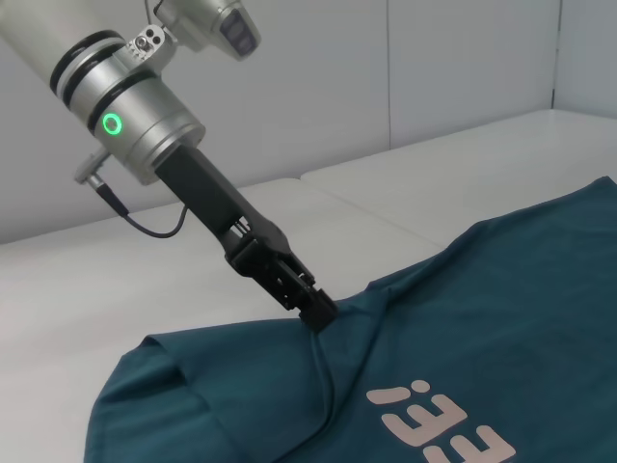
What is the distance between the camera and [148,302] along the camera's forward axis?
1.967ft

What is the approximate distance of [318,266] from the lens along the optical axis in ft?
2.105

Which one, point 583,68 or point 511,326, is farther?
point 583,68

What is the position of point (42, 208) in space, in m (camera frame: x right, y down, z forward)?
(-0.376, -0.035, 0.816)

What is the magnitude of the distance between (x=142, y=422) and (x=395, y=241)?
366 millimetres

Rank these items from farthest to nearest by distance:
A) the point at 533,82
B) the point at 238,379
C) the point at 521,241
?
the point at 533,82 > the point at 521,241 > the point at 238,379

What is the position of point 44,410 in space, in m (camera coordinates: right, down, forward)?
(-0.208, 0.136, 0.455)

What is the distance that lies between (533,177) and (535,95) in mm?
403

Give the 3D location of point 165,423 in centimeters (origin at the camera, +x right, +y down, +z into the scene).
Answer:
(-10.5, 13.5, 41.7)

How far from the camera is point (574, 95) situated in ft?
3.754

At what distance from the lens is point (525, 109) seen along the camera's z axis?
117.0 cm

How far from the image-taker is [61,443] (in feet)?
1.373

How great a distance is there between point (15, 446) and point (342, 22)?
75.2 cm

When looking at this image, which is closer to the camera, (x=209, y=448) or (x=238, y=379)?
(x=209, y=448)

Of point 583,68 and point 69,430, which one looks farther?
point 583,68

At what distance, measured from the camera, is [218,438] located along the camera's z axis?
0.400 m

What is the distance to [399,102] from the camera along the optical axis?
40.57 inches

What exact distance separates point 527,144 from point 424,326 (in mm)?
603

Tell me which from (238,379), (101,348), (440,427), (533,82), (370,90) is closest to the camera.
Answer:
(440,427)

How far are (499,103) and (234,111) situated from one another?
0.540 m

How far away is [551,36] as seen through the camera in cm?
113.5

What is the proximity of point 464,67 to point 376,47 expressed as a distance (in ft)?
0.636

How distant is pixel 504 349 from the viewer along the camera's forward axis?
46.6cm
